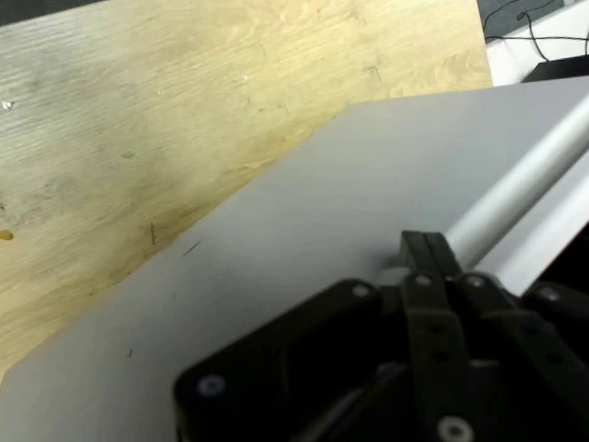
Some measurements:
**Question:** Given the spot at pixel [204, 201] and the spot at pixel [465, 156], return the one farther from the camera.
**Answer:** The spot at pixel [204, 201] is deeper.

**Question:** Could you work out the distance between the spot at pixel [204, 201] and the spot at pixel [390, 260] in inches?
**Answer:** Around 12 in, point to point.

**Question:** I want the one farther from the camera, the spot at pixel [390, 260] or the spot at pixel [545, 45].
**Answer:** The spot at pixel [545, 45] is further away.

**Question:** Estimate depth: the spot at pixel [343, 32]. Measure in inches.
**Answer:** Roughly 20 in from the viewpoint.

